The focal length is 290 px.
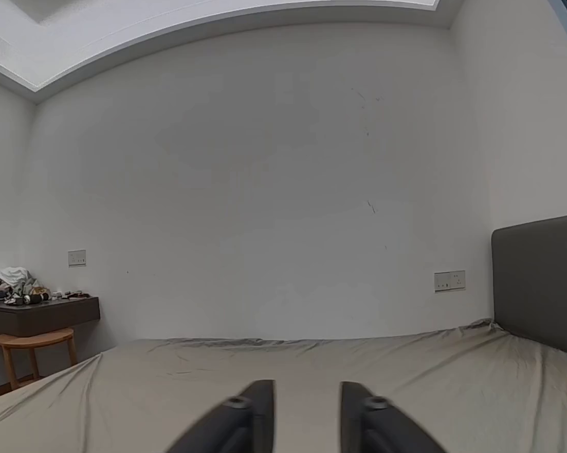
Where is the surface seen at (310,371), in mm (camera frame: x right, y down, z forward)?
(91, 528, 978)

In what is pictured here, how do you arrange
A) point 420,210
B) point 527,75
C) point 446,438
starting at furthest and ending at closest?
1. point 420,210
2. point 527,75
3. point 446,438

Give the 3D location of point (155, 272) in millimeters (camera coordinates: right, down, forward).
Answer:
(-715, 245, 1524)

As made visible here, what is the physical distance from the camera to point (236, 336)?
1425 millimetres

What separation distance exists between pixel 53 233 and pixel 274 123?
1.672 metres

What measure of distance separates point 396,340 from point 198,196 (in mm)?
1244

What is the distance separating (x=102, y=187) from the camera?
163.9 cm

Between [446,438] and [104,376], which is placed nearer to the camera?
[446,438]

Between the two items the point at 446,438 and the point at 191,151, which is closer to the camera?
the point at 446,438

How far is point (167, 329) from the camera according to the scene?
148.0cm

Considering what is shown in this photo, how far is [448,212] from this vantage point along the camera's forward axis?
1.353 metres

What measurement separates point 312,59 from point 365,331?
5.059 feet

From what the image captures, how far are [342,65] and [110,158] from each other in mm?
1518

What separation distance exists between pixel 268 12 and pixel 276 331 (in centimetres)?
183.4

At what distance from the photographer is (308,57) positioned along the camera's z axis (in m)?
1.559

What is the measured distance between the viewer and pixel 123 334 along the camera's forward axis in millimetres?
1514

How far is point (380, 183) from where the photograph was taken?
142.0 centimetres

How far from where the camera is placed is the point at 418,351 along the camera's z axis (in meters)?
1.040

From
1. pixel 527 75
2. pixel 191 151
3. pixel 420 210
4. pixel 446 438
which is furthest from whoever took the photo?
pixel 191 151

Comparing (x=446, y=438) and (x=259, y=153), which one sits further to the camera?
(x=259, y=153)

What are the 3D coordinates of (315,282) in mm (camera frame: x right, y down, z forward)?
(157, 275, 1405)

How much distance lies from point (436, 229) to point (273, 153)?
3.042ft

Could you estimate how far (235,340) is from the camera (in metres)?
1.394
